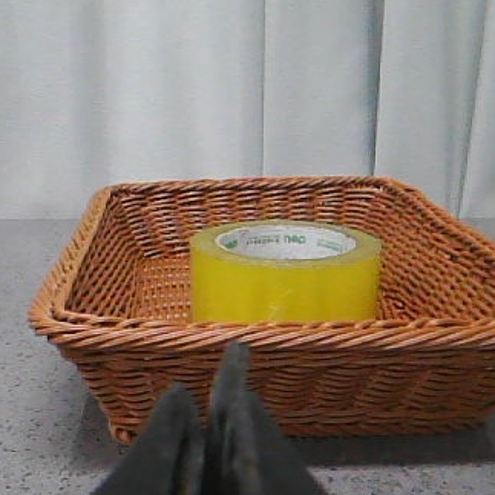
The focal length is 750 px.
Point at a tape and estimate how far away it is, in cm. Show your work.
Location: (256, 270)
Opposite edges: (192, 272), (379, 268)
Apparent size = √((379 - 192)² + (272 - 268)²) = 187 px
Real size ≈ 10.3 cm
Depth = focal length × real size / apparent size = 750 × 10.3 / 187 = 41.3 cm
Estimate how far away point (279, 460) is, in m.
0.09
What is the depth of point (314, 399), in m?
0.32
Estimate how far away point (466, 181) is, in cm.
78.7
